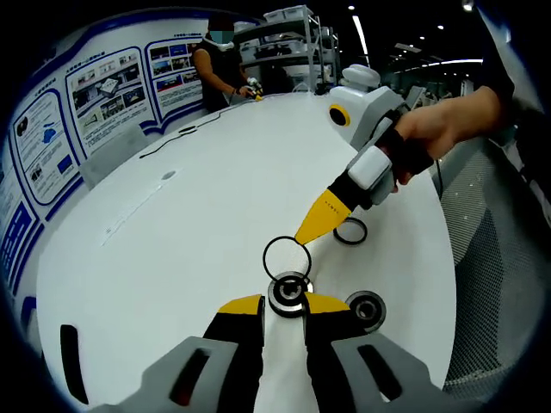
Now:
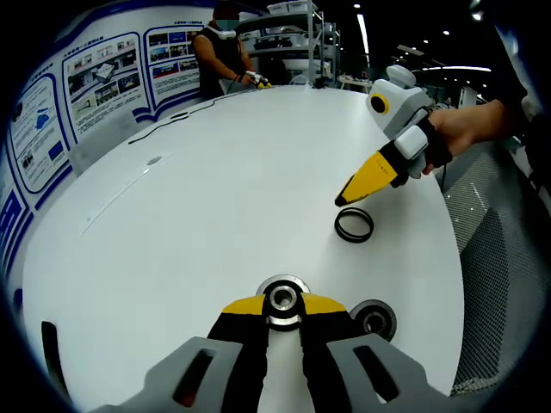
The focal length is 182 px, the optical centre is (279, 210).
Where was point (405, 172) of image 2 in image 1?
moved
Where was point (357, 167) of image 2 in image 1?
hidden
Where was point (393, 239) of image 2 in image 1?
[387, 240]
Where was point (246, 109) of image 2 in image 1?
[251, 121]
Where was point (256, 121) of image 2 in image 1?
[261, 134]
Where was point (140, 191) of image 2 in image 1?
[156, 205]
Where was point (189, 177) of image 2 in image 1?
[202, 191]
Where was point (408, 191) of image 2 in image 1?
[404, 194]
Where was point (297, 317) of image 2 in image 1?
[302, 306]
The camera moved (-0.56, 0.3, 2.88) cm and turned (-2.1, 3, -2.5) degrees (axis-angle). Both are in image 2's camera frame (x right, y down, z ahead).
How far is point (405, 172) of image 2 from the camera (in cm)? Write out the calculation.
In image 1: it moved, so can't triangulate
Estimated depth ≈ 13.5 cm
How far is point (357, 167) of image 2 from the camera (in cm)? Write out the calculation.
In image 1: hidden, so can't triangulate
Estimated depth ≈ 28.0 cm
